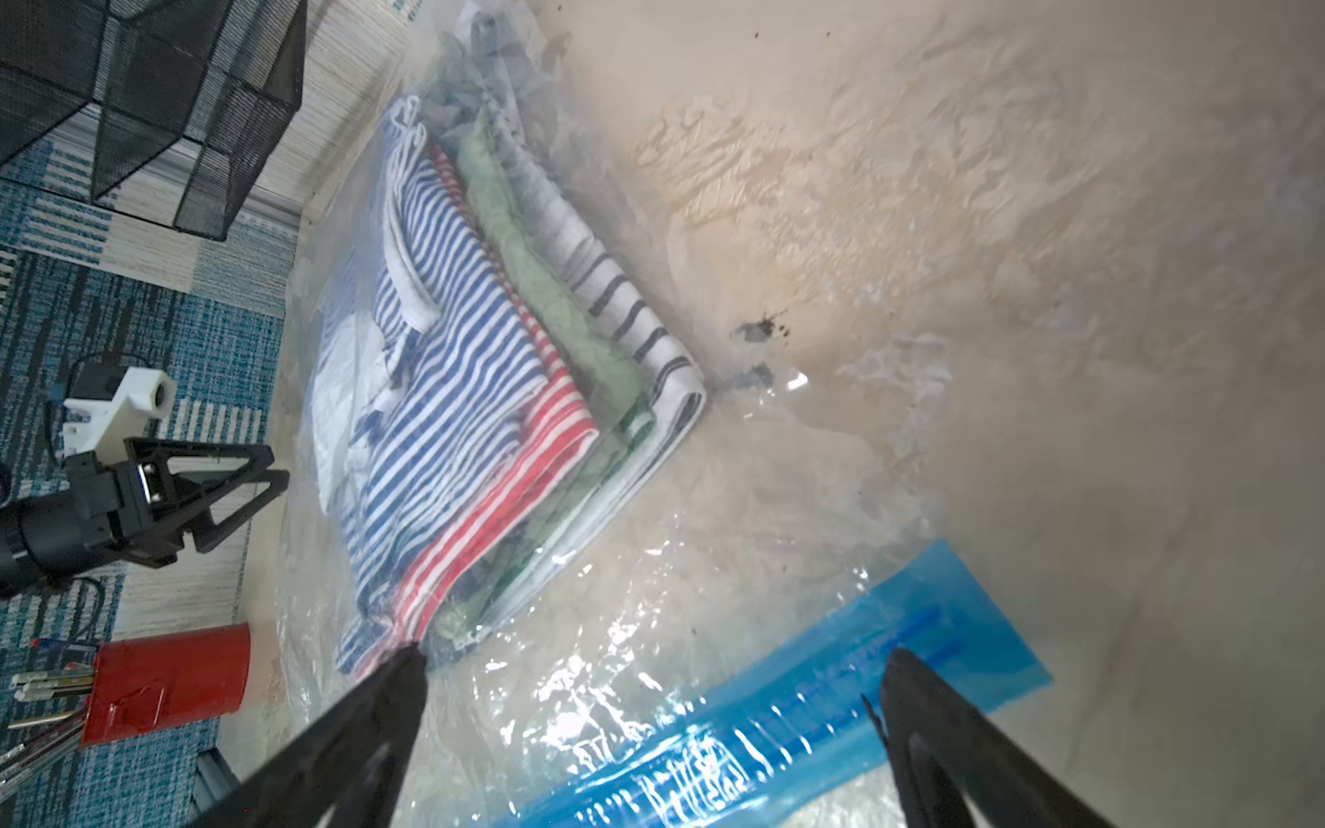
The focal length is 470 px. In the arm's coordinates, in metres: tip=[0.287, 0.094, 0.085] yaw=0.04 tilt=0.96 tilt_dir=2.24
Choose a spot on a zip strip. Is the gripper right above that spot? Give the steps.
Zip strip: pixel (803, 709)
Spot straight below the gripper: (794, 632)
Offset right in the picture ≈ 0.005 m
Offset up in the picture ≈ -0.017 m
Picture right, in the arm's axes = (cos(yaw), sin(yaw)) = (cos(0.04), sin(0.04)) = (0.999, 0.040)
Picture up, in the arm's axes = (-sin(yaw), cos(yaw)) = (-0.040, 0.999)
Move = offset right × picture right + offset up × picture up = 0.005 × (0.999, 0.040) + (-0.017) × (-0.040, 0.999) = (0.006, -0.017) m
Goal = tip + move = (0.287, 0.094) + (0.006, -0.017) = (0.293, 0.077) m
Distance to move = √(0.006² + (-0.017)²) = 0.018 m
Lined up (within 0.02 m)? 0.018 < 0.02, so yes
